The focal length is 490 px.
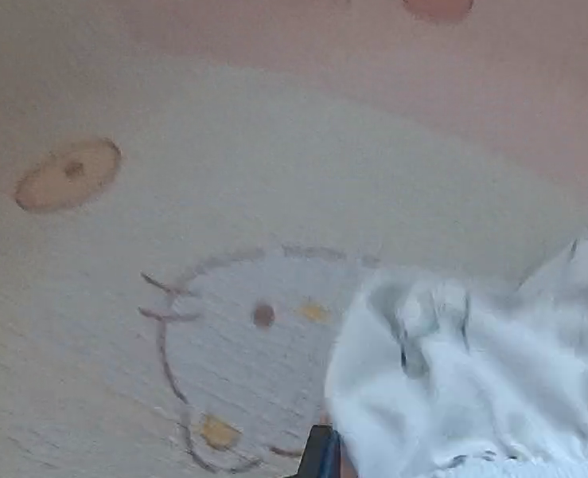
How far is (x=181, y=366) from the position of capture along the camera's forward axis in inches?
7.71

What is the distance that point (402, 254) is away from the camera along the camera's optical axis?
24.0cm

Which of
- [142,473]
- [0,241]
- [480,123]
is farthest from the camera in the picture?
[480,123]

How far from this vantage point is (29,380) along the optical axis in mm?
185

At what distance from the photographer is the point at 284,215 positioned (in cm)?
25.4

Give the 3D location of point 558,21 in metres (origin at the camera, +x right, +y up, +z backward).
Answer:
(0.209, 0.194, -0.342)

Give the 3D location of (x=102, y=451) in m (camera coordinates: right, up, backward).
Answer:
(-0.079, -0.078, -0.169)

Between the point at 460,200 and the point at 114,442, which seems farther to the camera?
the point at 460,200

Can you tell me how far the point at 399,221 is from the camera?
255mm

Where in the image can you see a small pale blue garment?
(556, 392)

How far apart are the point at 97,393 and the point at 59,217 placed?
0.343ft

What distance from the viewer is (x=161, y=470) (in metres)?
0.17

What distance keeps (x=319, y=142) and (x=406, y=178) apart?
2.26 inches

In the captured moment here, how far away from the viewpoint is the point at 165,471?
16.6 centimetres

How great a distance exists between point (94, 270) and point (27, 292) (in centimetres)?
3.6

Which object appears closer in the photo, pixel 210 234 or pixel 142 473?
pixel 142 473

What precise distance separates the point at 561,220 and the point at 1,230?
0.32 m

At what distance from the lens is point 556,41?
348mm
